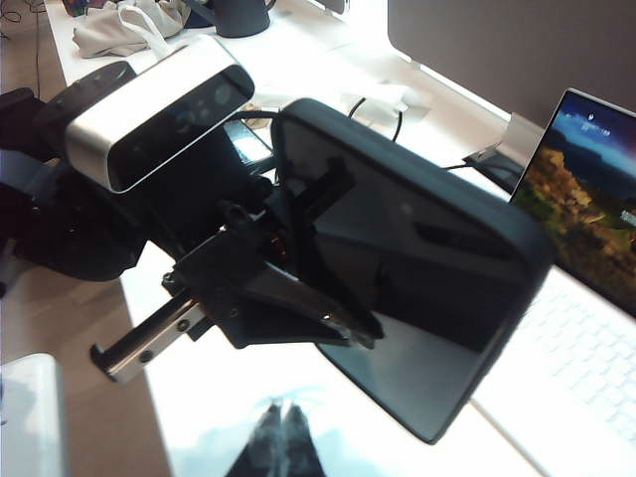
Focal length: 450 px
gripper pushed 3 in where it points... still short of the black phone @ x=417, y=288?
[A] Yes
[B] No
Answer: B
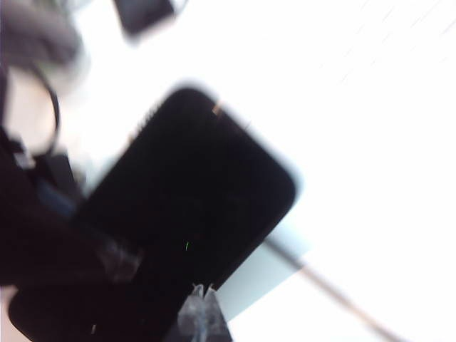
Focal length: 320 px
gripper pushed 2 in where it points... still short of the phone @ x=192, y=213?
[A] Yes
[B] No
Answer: A
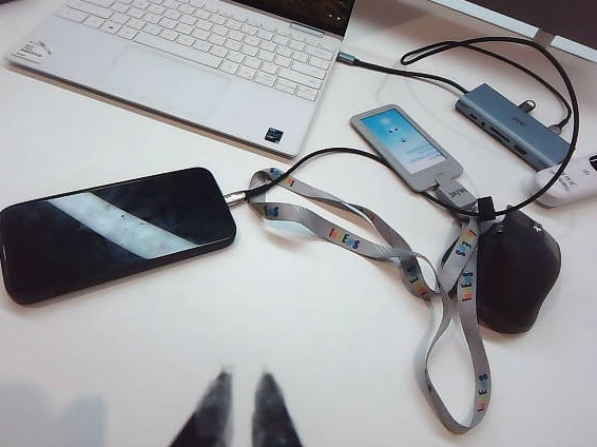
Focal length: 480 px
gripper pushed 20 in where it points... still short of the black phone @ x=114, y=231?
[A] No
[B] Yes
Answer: A
